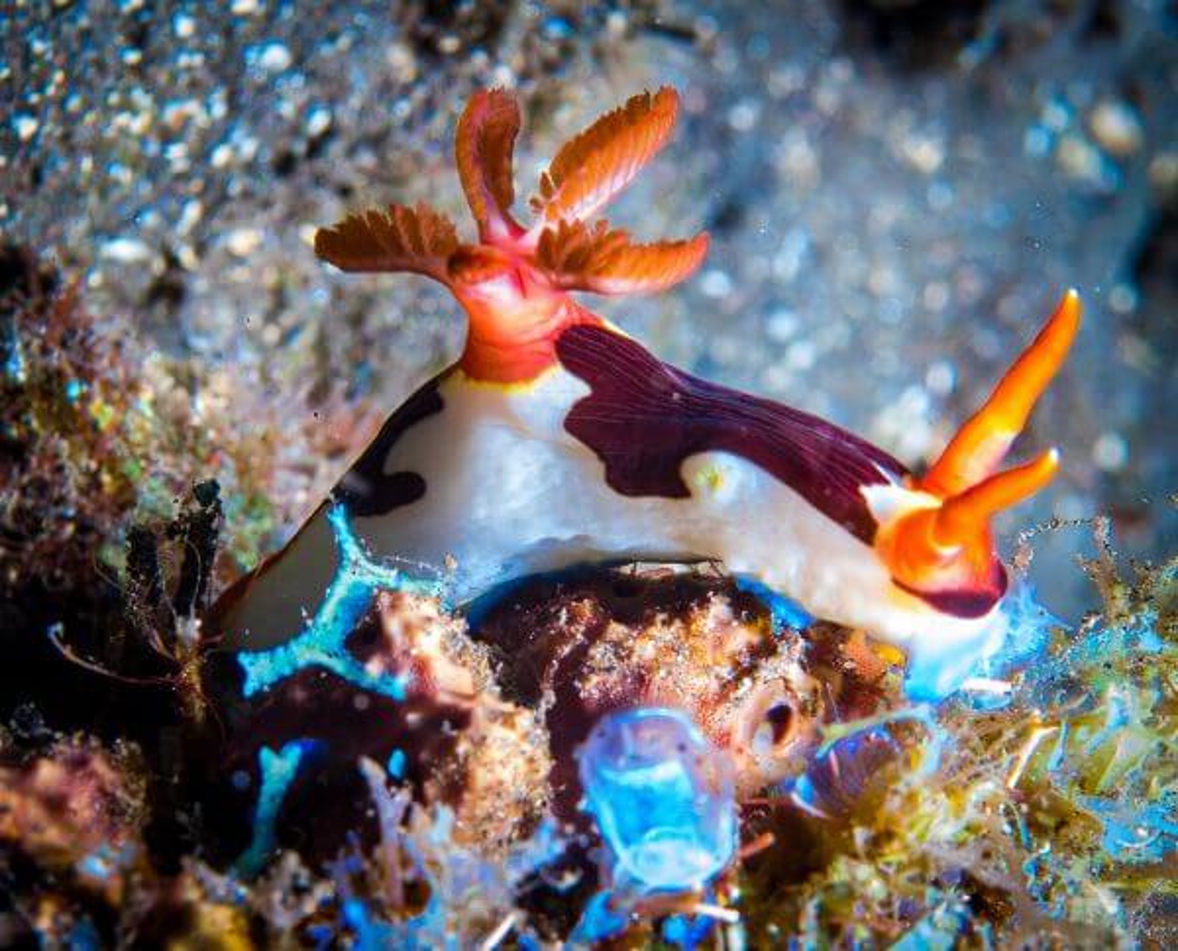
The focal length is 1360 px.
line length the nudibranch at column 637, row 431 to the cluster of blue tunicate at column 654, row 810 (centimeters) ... 1.8
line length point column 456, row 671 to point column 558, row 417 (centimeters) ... 1.3
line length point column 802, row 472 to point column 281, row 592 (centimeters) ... 2.4
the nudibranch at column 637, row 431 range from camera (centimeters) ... 5.9
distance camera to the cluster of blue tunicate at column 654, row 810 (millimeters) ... 46
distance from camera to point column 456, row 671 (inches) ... 2.1
